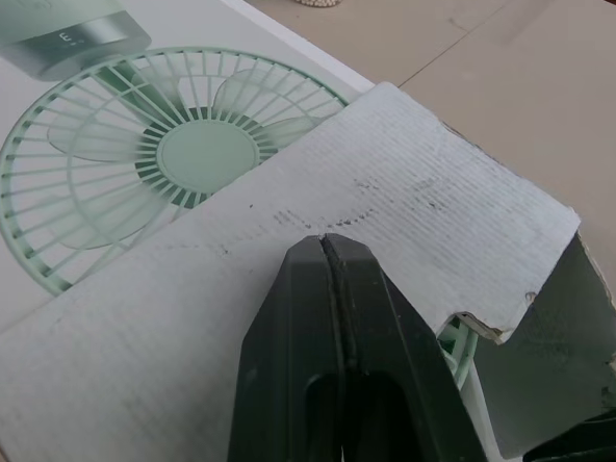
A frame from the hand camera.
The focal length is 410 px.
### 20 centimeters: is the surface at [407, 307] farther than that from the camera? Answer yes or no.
No

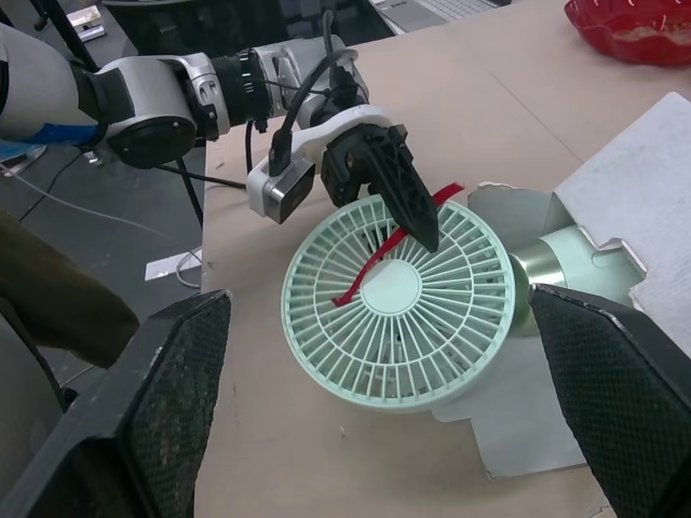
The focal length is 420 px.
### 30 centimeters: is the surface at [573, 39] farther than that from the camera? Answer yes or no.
Yes

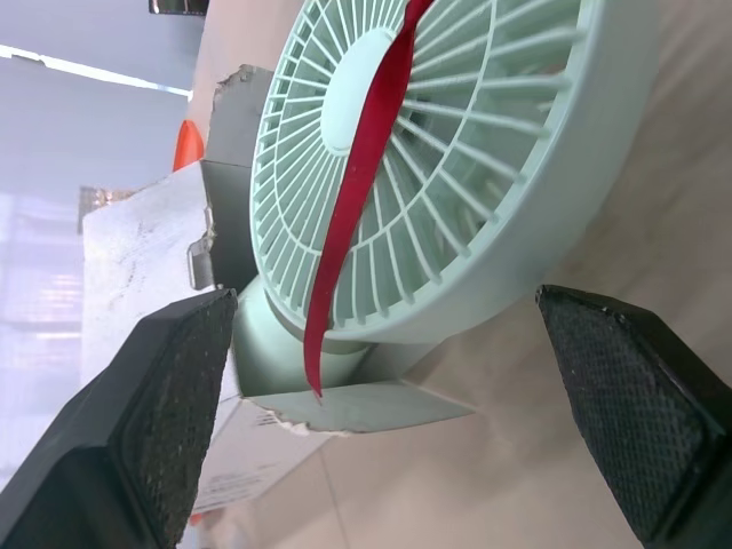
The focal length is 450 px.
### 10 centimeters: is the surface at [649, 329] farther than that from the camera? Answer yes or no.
No

